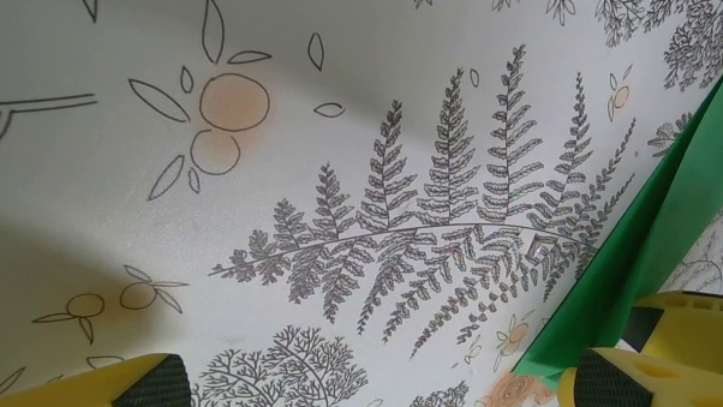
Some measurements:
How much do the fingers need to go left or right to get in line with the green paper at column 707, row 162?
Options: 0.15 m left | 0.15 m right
0.15 m right
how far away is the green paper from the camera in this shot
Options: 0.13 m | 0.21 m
0.21 m
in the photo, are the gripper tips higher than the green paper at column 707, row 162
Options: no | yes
no
